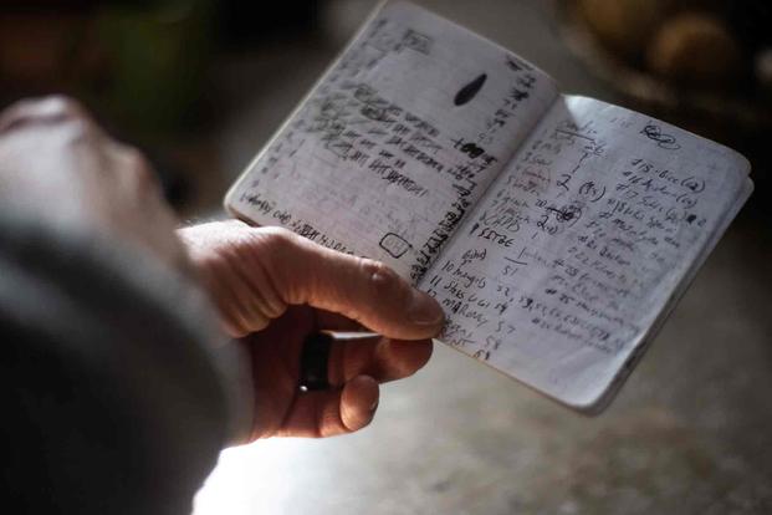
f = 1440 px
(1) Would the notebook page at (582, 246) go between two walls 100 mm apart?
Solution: yes
